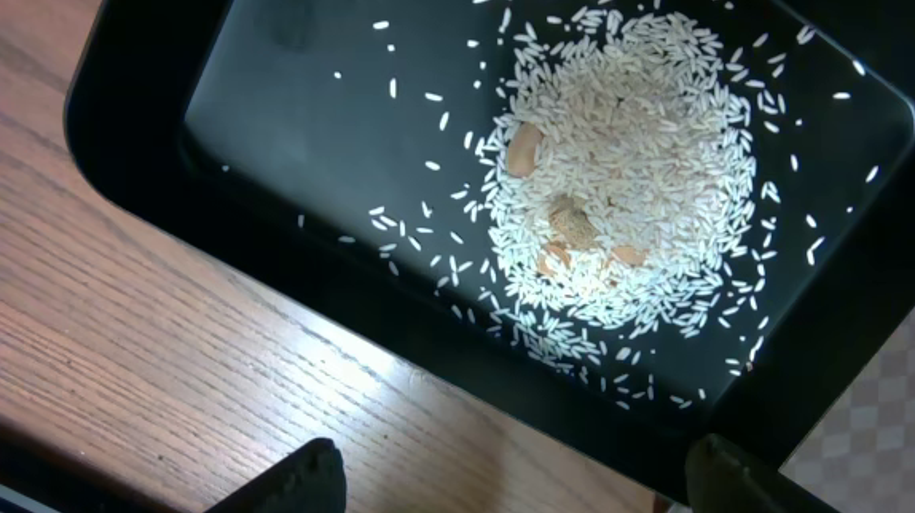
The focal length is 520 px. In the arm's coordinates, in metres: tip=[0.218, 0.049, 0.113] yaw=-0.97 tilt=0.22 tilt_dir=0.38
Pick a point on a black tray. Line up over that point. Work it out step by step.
Black tray: pixel (169, 120)
Spot straight below the gripper: (496, 291)
Offset right in the picture ~ -0.120 m
Offset up in the picture ~ 0.066 m
Picture right, in the arm's axes = (cos(yaw), sin(yaw)) = (cos(-0.97), sin(-0.97)) = (0.565, -0.825)
Picture up, in the arm's axes = (-sin(yaw), cos(yaw)) = (0.825, 0.565)
Move = offset right * picture right + offset up * picture up = -0.120 * (0.565, -0.825) + 0.066 * (0.825, 0.565) = (-0.013, 0.136) m
Target = tip + move = (0.218, 0.049) + (-0.013, 0.136) = (0.205, 0.185) m
Length of the move = sqrt((-0.013)**2 + 0.136**2) = 0.137 m
Lined up before the move (within 0.02 m)? 0.137 >= 0.02, so no
